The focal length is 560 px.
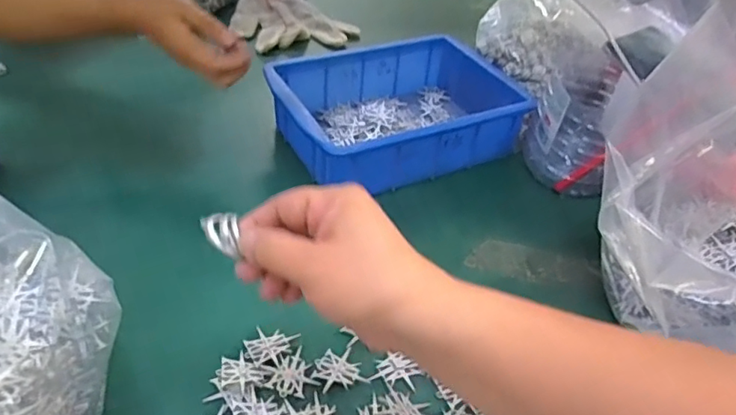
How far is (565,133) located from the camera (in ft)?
1.736

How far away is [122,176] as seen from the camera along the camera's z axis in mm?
549

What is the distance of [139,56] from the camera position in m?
0.687

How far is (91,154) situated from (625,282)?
516 mm

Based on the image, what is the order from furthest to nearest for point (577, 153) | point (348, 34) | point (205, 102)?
point (348, 34) > point (205, 102) > point (577, 153)

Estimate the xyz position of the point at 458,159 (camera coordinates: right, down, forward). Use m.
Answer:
(0.091, -0.048, 0.565)

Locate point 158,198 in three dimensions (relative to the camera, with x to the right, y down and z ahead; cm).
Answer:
(-19.8, -0.9, 52.7)

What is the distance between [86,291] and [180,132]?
11.46 inches

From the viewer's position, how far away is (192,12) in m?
0.513

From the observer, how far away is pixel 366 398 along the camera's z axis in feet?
1.250

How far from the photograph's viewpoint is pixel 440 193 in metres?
0.556

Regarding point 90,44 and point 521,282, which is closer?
point 521,282

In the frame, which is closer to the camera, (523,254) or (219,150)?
(523,254)

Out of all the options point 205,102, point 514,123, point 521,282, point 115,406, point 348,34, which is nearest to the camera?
point 115,406

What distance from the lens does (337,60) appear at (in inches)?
24.44

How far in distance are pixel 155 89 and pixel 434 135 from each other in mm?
340

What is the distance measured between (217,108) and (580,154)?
1.288 feet

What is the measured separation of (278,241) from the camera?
28.2cm

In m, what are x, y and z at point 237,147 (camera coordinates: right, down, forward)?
(-0.137, -0.062, 0.586)

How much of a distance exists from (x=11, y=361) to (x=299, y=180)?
1.017 feet

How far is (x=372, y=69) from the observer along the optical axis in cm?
64.3

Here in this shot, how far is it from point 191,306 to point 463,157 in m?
0.298

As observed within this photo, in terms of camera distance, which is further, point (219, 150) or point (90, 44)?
point (90, 44)
